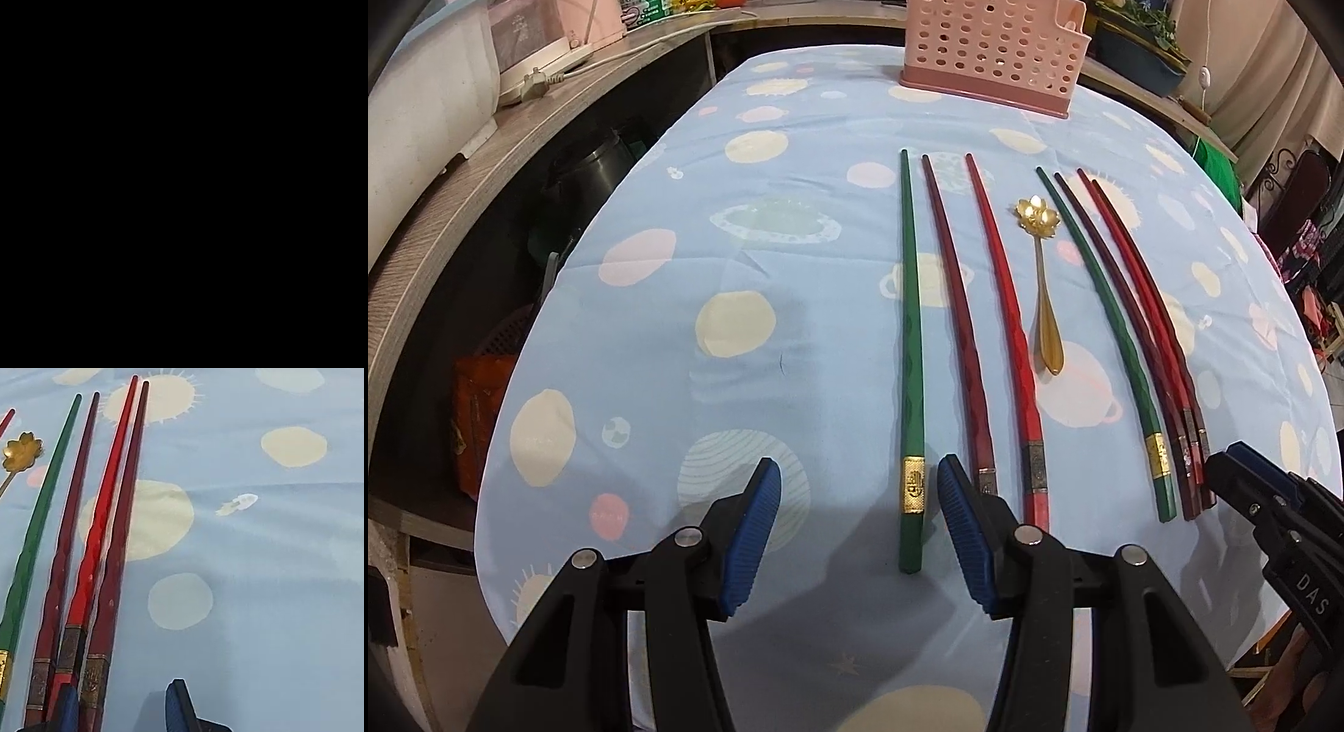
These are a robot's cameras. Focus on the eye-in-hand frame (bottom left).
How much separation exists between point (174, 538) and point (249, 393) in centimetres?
12.5

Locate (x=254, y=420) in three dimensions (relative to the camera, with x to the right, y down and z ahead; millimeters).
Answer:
(43, -74, 214)

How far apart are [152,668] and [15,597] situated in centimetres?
6.8

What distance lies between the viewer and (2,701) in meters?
0.12

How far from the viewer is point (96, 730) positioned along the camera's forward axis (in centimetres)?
11.6

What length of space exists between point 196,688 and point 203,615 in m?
0.03

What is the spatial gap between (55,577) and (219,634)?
73 millimetres

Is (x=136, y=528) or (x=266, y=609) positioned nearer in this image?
(x=266, y=609)

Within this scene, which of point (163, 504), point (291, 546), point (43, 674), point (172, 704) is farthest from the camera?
point (163, 504)

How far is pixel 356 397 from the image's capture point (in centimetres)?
22.3

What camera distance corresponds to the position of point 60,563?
0.16 metres

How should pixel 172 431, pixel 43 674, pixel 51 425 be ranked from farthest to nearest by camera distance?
1. pixel 51 425
2. pixel 172 431
3. pixel 43 674

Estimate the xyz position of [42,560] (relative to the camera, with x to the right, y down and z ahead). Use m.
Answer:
(-0.063, 0.004, 0.169)

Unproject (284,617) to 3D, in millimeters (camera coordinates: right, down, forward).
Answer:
(38, 24, 137)

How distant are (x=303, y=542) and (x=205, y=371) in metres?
0.16

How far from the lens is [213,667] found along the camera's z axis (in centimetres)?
12.9

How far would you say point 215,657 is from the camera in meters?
0.13

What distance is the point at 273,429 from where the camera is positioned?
207mm

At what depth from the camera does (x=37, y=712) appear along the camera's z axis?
121 millimetres

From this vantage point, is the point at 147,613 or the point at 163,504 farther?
the point at 163,504

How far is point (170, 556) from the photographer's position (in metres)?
0.16

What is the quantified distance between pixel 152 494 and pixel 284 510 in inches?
2.45

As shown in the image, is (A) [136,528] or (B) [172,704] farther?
(A) [136,528]
